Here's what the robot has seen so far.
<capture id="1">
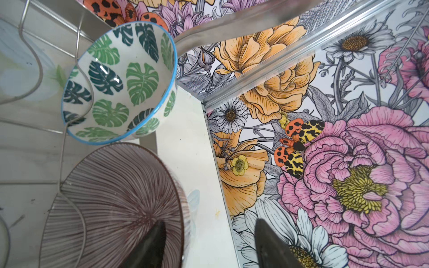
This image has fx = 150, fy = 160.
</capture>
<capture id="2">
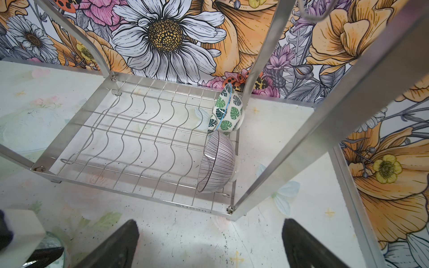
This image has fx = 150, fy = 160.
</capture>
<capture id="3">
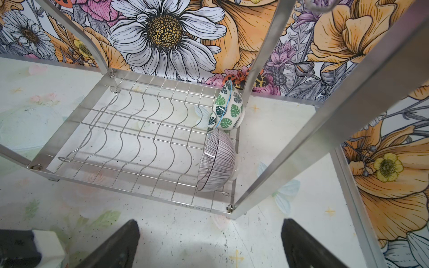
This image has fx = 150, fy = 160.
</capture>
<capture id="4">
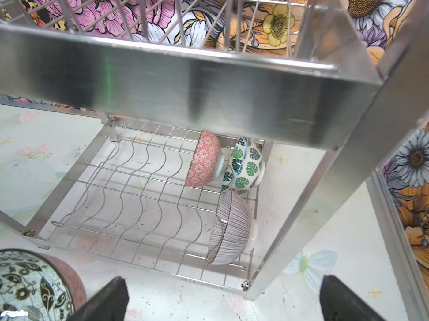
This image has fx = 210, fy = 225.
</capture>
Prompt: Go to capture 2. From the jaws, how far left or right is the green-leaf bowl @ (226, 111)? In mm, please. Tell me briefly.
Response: About 35 mm to the right.

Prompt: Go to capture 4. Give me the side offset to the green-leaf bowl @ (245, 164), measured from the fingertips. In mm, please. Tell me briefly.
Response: Best guess: 41 mm to the right.

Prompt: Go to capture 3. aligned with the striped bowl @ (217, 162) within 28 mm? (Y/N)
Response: N

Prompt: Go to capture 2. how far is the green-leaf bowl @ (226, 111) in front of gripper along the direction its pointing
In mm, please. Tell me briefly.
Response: 221 mm ahead.

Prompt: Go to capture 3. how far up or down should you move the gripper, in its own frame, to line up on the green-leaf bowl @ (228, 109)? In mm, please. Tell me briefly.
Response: 10 mm up in the tool frame.

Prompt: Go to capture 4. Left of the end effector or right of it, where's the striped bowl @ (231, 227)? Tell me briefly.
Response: Right, I think.

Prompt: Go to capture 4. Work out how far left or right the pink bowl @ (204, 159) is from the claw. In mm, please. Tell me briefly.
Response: 30 mm to the left, more or less.

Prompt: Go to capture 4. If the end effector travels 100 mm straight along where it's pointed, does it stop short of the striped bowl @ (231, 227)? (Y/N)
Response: Y

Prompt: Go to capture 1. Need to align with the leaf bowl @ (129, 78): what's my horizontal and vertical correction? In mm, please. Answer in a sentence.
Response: Adjust 97 mm to the left and 69 mm up.

